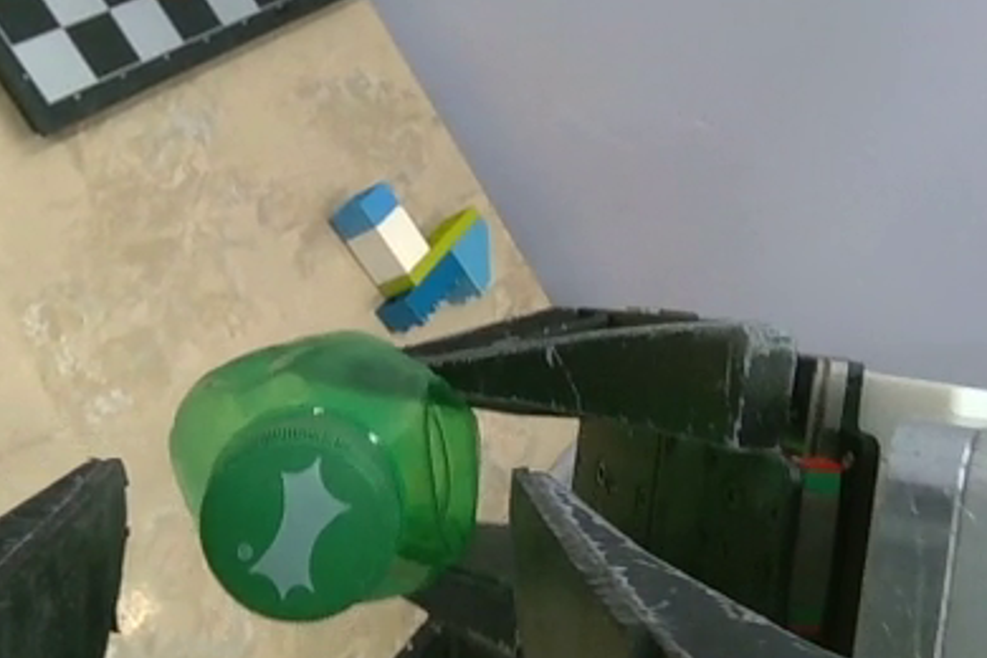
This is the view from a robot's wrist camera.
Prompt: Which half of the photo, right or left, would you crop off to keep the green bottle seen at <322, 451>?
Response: right

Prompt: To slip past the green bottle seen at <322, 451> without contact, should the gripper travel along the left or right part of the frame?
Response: right

